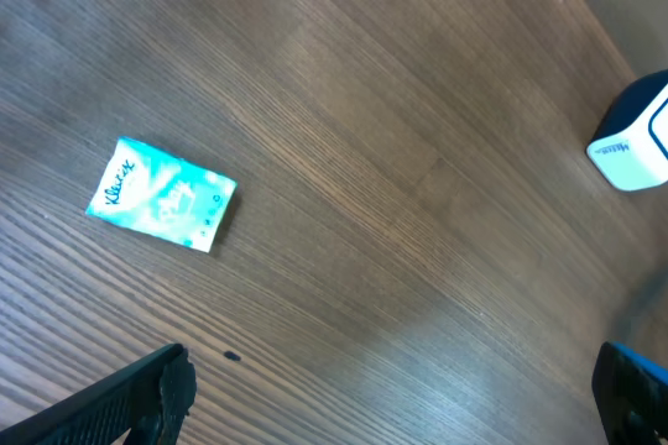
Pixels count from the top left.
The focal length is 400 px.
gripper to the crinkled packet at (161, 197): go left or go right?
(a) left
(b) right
(a) left
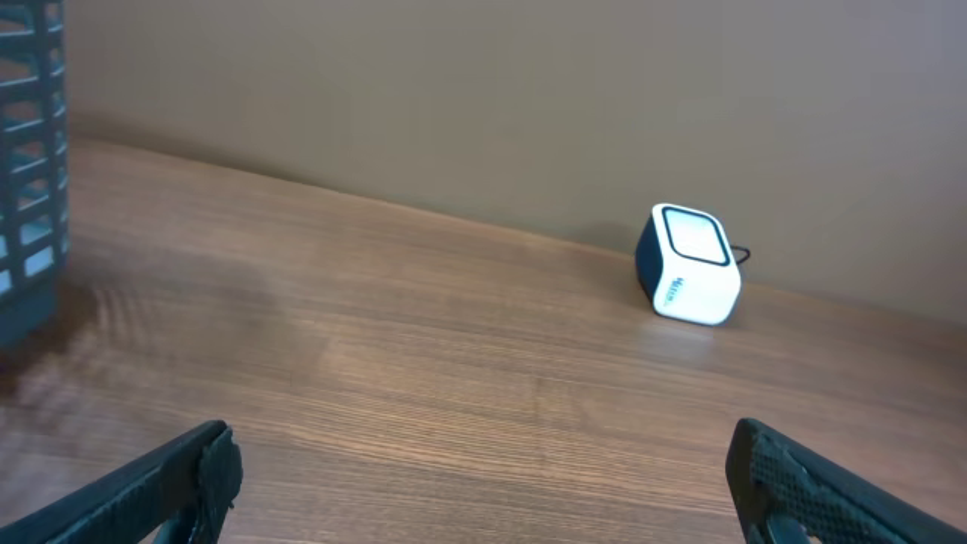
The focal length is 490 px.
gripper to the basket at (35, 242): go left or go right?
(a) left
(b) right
(a) left
